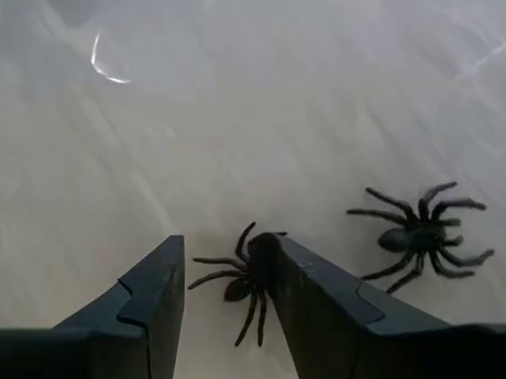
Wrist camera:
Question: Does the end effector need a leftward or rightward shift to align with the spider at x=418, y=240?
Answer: right

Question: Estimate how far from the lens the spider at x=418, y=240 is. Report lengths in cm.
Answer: 9.1

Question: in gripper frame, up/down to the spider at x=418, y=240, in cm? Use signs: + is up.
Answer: +1.3

